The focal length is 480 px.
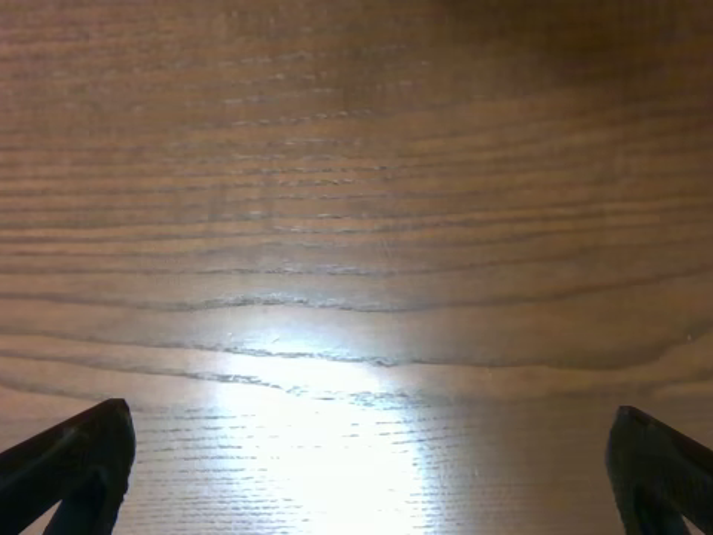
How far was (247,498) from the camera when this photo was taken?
0.791 feet

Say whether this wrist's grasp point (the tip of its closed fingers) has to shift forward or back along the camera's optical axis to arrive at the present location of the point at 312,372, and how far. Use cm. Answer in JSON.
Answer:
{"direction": "forward", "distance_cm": 12.8}

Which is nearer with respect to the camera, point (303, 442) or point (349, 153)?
point (349, 153)

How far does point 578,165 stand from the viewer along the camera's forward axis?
195 millimetres

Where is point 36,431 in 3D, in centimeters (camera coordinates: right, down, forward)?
(-15.6, 8.0, 23.8)

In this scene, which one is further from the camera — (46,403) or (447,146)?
(46,403)

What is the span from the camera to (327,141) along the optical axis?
198mm

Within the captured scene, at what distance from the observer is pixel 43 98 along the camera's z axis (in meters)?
0.20

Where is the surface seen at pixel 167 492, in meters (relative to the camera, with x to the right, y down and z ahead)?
(-0.094, 0.112, 0.243)

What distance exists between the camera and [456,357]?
21.8cm

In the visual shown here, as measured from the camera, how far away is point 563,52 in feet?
0.61

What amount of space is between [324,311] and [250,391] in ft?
0.18

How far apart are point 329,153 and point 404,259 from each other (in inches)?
2.15

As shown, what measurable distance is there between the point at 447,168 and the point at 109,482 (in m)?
0.16

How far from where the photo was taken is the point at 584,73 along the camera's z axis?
186 mm

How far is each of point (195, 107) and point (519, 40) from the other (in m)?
0.13

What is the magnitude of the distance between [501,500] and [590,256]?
12.6 centimetres

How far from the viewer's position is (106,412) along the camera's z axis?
8.9 centimetres

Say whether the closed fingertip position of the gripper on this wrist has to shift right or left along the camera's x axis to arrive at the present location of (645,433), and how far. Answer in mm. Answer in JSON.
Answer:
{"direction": "right", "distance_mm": 48}

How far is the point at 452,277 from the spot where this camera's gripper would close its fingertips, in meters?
0.12

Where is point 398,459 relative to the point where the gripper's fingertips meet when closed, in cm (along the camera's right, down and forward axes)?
(1.8, 5.8, 13.7)

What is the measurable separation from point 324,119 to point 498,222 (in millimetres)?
84

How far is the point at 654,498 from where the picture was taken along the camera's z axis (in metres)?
0.08

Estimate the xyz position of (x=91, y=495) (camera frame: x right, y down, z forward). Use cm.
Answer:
(-4.6, 4.0, 8.5)
